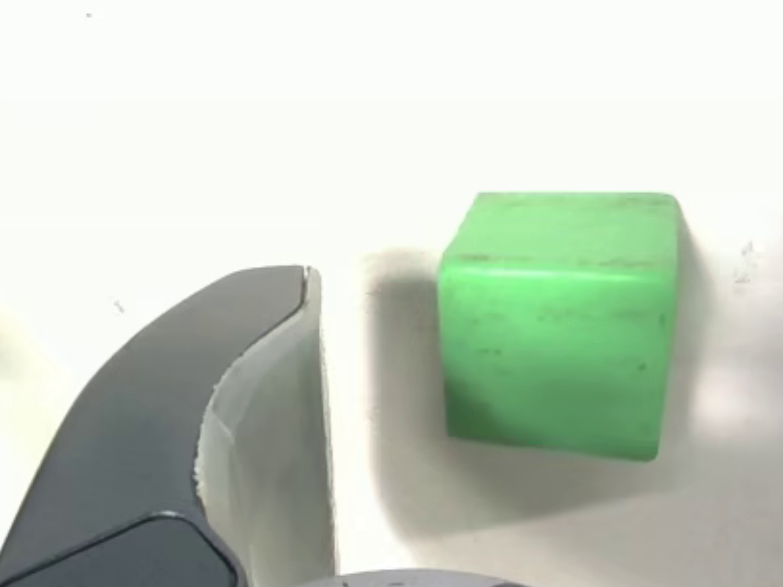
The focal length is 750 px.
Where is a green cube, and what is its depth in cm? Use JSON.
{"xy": [560, 324], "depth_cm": 12.8}
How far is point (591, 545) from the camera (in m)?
0.21
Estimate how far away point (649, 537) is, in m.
0.20
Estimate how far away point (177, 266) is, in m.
0.21
